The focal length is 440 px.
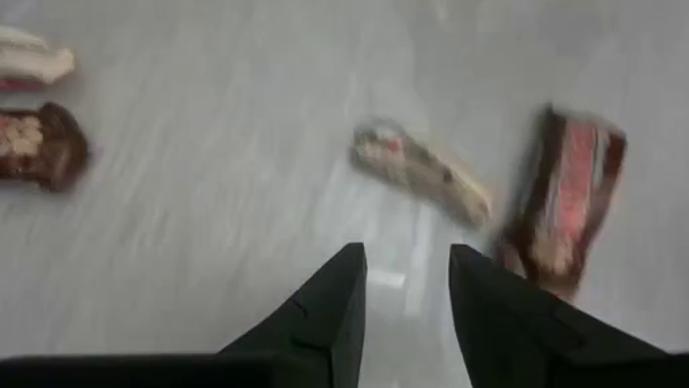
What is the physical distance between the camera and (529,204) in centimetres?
19.8

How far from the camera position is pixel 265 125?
21.3 centimetres

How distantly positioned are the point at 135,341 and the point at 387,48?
0.182 meters

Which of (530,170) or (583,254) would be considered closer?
(583,254)

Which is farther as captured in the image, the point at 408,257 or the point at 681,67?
the point at 681,67

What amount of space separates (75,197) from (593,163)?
9.20 inches

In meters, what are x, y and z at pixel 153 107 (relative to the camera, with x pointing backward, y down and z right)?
(-0.211, -0.041, -0.091)

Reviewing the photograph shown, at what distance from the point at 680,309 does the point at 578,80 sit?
0.422ft

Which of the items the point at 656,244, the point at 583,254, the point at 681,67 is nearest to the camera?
the point at 583,254

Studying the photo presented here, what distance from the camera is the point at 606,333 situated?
6.3 cm

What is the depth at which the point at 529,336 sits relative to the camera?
0.064m

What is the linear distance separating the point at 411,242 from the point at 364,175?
0.039 meters

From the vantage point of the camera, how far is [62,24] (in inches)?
8.58

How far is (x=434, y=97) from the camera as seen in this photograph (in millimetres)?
224

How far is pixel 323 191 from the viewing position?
20.6cm

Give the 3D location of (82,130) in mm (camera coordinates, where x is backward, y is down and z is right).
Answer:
(-205, -29, -120)

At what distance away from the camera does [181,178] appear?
203 millimetres

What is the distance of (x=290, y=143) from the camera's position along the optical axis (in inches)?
8.32

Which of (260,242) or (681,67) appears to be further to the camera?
(681,67)

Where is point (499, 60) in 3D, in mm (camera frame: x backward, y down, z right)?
(-233, -73, 85)

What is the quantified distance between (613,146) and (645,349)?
0.554ft

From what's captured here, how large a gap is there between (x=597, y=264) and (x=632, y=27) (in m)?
0.147

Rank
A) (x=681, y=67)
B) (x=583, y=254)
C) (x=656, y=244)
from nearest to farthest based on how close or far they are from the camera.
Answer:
(x=583, y=254)
(x=656, y=244)
(x=681, y=67)
